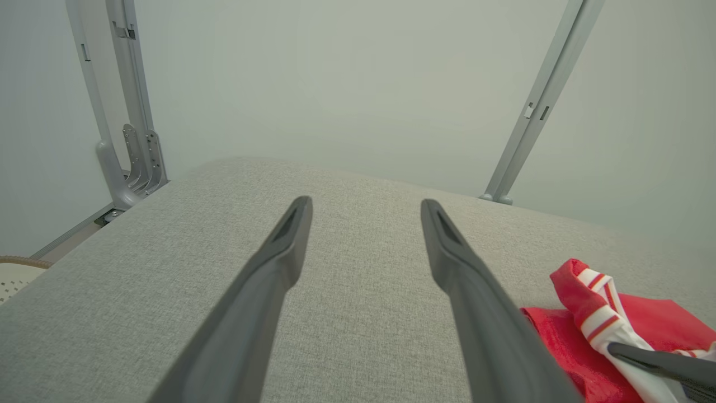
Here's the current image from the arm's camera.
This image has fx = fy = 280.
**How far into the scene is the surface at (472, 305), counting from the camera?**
6.6 cm

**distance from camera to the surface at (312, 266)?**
26.2 cm

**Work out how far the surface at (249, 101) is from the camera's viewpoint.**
66.0 cm

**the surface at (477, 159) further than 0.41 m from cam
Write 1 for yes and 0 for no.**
1

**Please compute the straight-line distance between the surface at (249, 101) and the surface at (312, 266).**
54.1 cm

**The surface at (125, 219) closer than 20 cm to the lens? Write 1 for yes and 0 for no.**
0

